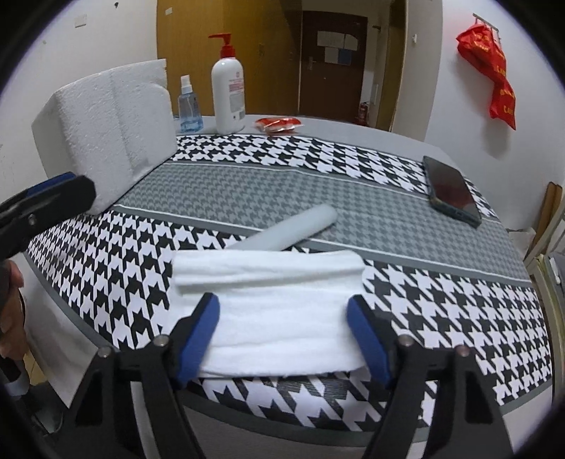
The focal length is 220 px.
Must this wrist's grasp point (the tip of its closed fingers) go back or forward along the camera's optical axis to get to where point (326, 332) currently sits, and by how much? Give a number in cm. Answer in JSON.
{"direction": "back", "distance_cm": 2.3}

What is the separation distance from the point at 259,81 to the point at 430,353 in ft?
7.06

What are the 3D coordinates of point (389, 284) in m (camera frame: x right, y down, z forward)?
(0.074, 0.030, 0.136)

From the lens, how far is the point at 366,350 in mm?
81

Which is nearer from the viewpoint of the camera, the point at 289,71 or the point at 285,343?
the point at 285,343

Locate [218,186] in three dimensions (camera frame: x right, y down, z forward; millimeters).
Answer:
(-69, -58, 220)

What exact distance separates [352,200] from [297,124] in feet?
0.70

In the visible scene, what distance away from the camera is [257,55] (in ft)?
4.48

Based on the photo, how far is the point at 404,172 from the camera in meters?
0.26

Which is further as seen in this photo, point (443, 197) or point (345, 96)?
point (345, 96)

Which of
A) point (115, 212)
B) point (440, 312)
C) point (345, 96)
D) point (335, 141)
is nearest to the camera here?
point (440, 312)

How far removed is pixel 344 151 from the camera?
11.74 inches

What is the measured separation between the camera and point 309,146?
0.30 metres

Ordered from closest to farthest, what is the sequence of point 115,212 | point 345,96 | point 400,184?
point 115,212 → point 400,184 → point 345,96

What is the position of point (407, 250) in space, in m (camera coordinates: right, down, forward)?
(0.103, 0.008, 0.159)

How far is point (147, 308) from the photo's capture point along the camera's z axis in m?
0.12

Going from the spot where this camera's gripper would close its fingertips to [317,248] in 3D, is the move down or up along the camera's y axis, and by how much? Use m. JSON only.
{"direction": "up", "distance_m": 0.031}

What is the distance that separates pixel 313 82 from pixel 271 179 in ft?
12.31

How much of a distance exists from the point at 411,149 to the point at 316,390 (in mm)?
432

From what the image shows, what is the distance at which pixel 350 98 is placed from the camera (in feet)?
9.65

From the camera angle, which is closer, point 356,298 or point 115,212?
point 356,298

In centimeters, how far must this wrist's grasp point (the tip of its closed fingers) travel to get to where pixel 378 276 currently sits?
6.8

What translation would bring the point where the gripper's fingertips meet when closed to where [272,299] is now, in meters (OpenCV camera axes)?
(-0.007, -0.003, -0.010)

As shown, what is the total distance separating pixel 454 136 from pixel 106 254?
1495mm

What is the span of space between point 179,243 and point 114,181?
0.14 metres

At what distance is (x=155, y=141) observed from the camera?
0.24m

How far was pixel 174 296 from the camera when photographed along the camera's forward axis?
0.12m
